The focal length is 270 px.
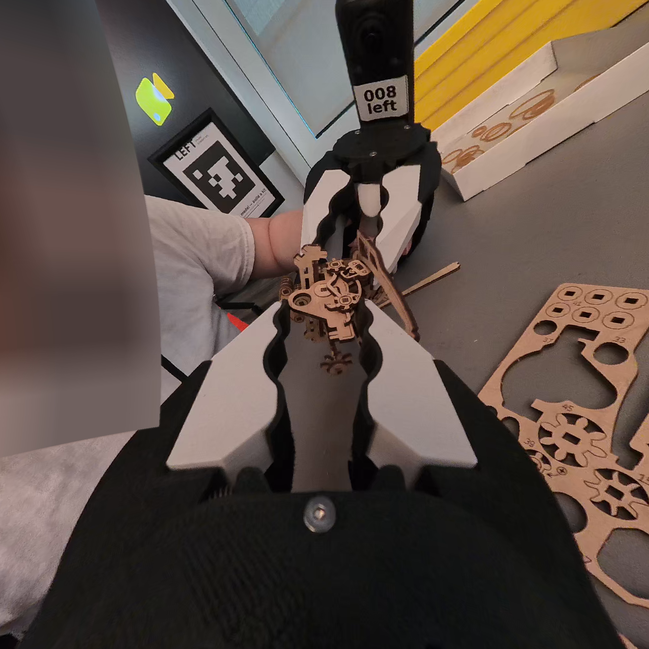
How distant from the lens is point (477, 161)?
0.852 feet

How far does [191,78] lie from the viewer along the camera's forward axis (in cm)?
111.5

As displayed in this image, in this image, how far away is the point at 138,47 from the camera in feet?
3.442

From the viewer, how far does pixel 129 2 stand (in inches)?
39.01

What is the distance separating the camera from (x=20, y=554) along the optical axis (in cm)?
18.5

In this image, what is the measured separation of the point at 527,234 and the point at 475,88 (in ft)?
0.990

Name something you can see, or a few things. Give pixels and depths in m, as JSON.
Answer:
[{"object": "loose stick", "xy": [435, 275], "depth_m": 0.238}, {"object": "thin wooden strip", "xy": [390, 288], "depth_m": 0.135}, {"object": "small gear", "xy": [335, 361], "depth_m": 0.140}, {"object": "model", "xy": [326, 305], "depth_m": 0.140}, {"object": "white tray", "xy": [526, 141], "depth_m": 0.247}]

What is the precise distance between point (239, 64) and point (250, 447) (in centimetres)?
308.0

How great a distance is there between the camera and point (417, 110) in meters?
0.386

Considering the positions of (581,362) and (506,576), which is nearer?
(506,576)

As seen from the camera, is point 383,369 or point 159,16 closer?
point 383,369

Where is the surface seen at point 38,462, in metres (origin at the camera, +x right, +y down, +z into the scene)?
(-0.215, 0.104, 0.205)

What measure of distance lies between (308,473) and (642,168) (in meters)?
0.303

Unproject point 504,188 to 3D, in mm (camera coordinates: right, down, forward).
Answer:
(171, -130, 260)

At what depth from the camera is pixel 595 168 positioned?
0.667 ft

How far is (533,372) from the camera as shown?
14.3cm

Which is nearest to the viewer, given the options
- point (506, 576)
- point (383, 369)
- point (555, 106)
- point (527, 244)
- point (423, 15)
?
point (506, 576)

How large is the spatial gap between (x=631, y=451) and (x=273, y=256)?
44.5cm
